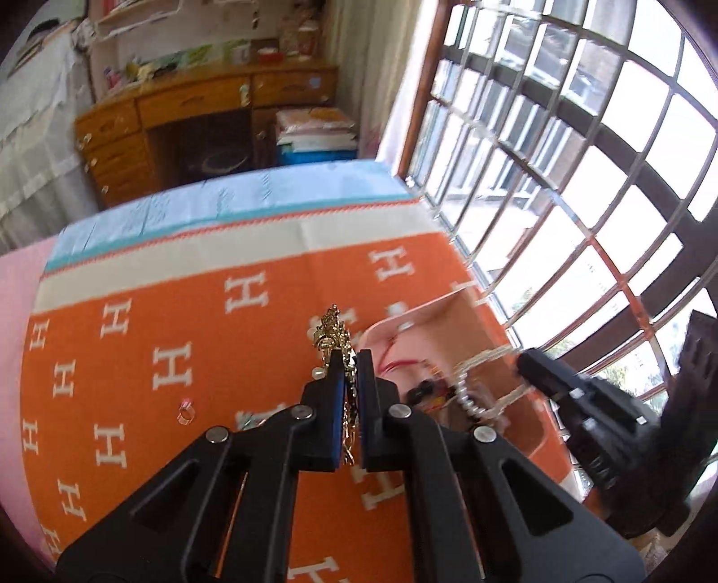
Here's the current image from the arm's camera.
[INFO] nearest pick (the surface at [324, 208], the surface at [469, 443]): The surface at [469, 443]
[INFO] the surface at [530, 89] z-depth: 16.9 inches
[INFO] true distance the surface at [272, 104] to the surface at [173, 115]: 16.7 inches
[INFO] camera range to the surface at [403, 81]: 22.8 inches
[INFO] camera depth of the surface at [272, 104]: 36.0 inches
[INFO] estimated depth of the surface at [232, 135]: 43.9 inches
